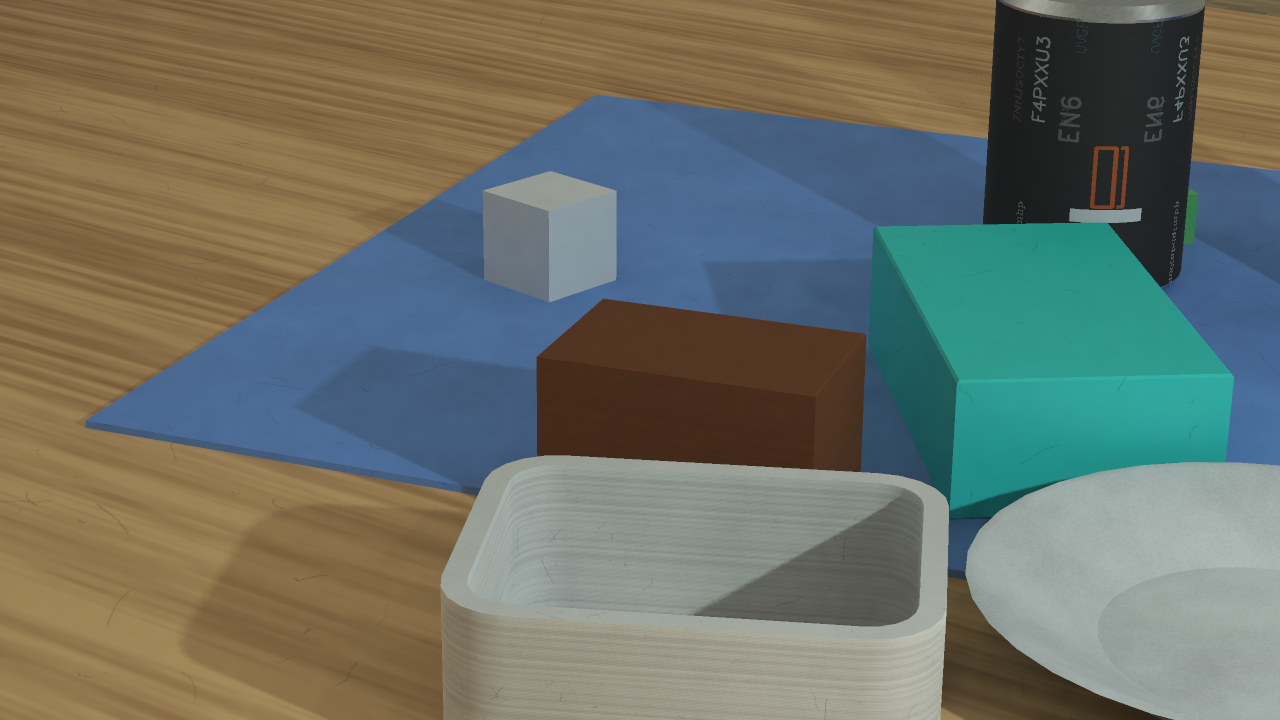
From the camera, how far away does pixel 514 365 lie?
845mm

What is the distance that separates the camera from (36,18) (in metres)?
1.314

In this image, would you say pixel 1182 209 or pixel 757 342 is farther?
pixel 1182 209

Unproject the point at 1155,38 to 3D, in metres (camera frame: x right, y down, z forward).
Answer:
(0.180, -0.112, 0.869)

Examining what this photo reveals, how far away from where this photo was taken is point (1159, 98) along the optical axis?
0.879 m

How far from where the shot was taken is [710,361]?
0.707 meters

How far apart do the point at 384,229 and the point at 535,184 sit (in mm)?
93

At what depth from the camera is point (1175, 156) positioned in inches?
35.16

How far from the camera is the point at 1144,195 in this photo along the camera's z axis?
2.921 feet

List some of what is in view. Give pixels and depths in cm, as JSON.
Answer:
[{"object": "block", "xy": [702, 390], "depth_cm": 69.6}]

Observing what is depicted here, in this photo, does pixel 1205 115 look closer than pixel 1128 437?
No

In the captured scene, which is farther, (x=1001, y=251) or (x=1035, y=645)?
(x=1001, y=251)

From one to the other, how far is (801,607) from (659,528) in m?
0.044

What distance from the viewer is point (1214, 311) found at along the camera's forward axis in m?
0.900

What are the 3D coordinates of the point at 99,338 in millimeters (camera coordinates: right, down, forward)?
(-189, -8, 874)

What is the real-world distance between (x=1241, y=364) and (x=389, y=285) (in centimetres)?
30.7

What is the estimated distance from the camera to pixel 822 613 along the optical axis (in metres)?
0.665

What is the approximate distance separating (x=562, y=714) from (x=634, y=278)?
1.190ft
